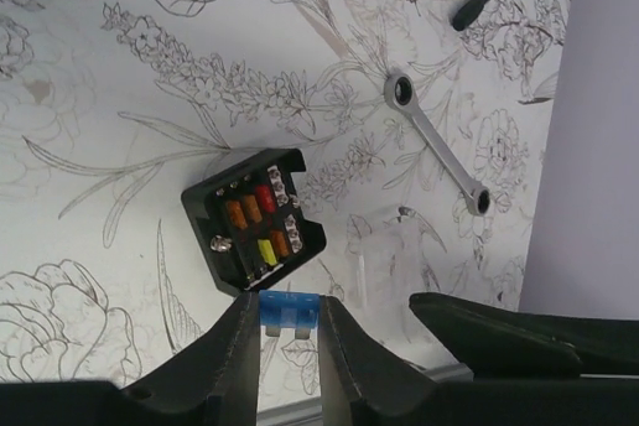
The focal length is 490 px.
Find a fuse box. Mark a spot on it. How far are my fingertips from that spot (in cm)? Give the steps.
Where the fingertips would meet: at (275, 304), depth ≈ 15.0 cm
Fuse box: at (254, 222), depth ≈ 33.9 cm
Forward = object depth - fingertip depth = 33.9 - 15.0 = 18.9 cm
Right of the fingertips ≈ -2.2 cm
Down from the fingertips ≈ -3.4 cm
Total distance = sqrt(forward^2 + right^2 + down^2) = sqrt(18.9^2 + (-2.2)^2 + (-3.4)^2) = 19.3 cm
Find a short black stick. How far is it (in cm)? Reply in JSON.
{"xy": [481, 4], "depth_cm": 50.4}
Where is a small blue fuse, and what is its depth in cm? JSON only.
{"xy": [287, 307], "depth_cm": 14.5}
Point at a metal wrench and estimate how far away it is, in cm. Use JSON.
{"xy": [443, 154], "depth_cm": 51.8}
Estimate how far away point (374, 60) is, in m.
0.435
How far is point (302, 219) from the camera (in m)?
0.385
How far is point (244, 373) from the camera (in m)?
0.093
